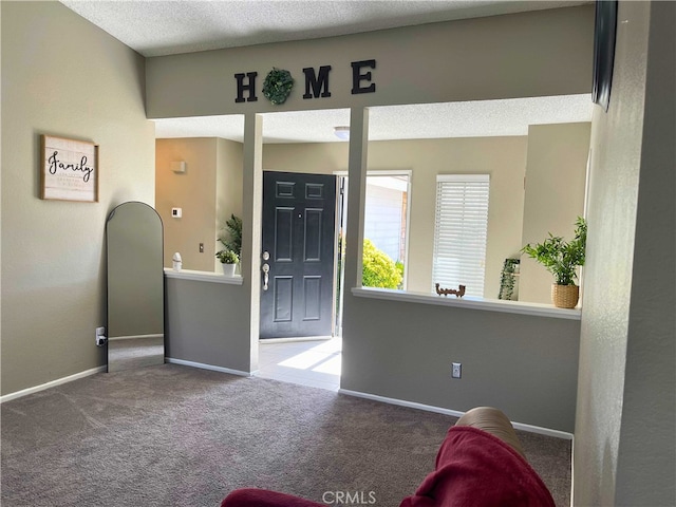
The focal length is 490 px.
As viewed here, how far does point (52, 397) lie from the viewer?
383 centimetres

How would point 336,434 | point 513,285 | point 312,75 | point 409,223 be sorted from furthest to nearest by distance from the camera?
1. point 409,223
2. point 513,285
3. point 312,75
4. point 336,434

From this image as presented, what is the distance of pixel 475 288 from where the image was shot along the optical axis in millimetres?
5691

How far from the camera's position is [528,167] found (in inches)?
176

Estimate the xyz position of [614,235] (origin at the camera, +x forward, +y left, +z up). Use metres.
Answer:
(1.14, -0.64, 0.04)

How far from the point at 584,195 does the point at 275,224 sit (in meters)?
3.26

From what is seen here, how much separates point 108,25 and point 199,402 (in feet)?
10.8

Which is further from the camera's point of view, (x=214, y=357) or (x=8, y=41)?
(x=214, y=357)

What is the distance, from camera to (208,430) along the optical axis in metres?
3.34

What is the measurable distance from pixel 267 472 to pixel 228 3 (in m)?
3.30

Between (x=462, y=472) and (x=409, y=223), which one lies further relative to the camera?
(x=409, y=223)

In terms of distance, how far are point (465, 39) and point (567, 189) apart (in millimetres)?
1705

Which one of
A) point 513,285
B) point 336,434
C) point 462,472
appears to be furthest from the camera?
point 513,285

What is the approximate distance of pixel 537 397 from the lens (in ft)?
11.4

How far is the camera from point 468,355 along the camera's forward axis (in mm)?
3674

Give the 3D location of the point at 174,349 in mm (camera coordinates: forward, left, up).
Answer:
(4840, 1620, -949)

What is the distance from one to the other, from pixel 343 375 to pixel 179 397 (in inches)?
53.2

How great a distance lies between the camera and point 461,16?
11.5 ft

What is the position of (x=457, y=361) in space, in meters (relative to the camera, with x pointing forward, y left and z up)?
(3.71, -0.91, -0.82)

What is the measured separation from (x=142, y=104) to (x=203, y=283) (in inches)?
74.0

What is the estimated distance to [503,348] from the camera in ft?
11.7

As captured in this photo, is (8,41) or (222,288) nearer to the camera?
(8,41)

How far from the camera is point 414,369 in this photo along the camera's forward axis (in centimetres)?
386
